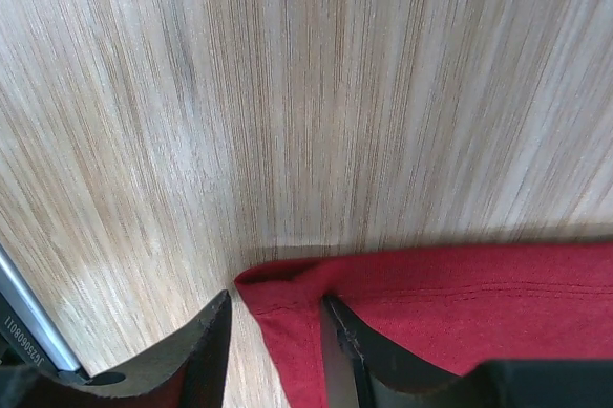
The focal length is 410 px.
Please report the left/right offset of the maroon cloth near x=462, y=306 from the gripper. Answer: 0.063 m to the right
